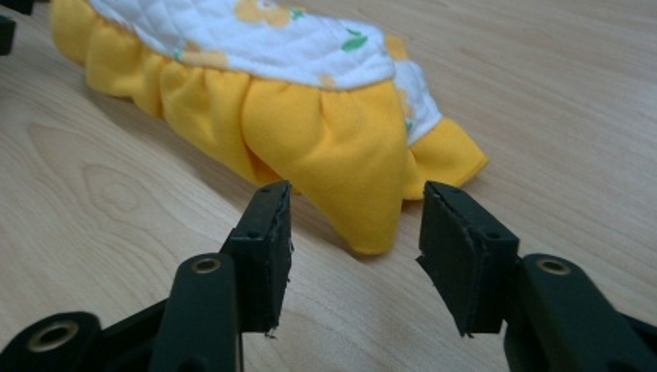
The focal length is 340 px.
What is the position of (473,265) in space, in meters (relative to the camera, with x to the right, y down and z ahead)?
(0.031, 0.017, 0.071)

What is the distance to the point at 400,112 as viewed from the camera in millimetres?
145

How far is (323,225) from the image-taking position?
0.160 metres

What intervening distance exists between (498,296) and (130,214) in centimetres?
16.1

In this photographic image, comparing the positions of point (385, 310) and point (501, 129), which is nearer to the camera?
point (385, 310)

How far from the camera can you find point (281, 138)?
0.138 m

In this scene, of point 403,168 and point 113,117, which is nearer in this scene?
point 403,168

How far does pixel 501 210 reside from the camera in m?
0.165

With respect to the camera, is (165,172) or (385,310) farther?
(165,172)

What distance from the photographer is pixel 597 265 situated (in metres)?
0.147

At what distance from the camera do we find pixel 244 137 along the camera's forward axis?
149 millimetres

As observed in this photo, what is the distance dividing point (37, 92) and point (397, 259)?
0.248 m

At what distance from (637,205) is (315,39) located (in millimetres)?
177

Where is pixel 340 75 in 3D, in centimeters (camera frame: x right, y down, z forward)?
(0.5, -4.8, 14.7)

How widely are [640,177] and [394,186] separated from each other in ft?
0.461

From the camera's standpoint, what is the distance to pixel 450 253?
0.081 m

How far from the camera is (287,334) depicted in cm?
13.1

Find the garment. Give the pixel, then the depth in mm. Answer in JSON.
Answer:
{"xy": [341, 148], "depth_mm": 136}
